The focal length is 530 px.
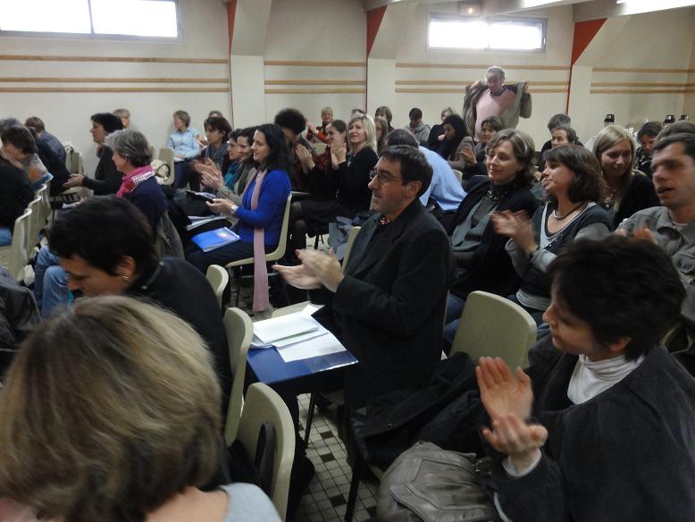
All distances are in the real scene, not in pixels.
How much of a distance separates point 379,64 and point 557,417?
27.7 ft

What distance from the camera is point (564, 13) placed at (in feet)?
32.6

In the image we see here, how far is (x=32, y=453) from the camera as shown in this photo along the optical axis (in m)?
0.72

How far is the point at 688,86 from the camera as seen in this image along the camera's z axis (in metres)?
11.3

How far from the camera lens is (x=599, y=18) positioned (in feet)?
31.3

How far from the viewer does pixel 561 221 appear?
2.51m

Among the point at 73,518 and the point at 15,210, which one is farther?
the point at 15,210

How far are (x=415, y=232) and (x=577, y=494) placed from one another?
101 cm

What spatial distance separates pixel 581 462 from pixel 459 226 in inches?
82.0

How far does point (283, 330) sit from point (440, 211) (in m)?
2.08

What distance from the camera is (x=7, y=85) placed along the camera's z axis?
6867mm

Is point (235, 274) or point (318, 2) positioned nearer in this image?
point (235, 274)

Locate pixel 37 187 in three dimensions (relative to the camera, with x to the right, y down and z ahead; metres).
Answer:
(-2.85, -0.68, 4.89)

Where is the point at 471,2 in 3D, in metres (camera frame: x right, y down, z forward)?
(2.09, -4.37, 8.99)

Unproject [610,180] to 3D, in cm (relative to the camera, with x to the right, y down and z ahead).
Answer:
(147, -45, 298)

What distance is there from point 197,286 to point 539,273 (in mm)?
1495

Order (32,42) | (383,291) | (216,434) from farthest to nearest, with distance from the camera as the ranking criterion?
(32,42), (383,291), (216,434)

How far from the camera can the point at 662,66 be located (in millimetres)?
11047

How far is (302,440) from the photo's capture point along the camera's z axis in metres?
2.32

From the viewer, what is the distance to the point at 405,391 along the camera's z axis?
183 centimetres

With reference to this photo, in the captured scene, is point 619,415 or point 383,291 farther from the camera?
point 383,291

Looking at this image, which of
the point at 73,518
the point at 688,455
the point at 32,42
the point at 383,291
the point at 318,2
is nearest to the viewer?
the point at 73,518

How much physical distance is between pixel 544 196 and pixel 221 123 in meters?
3.64
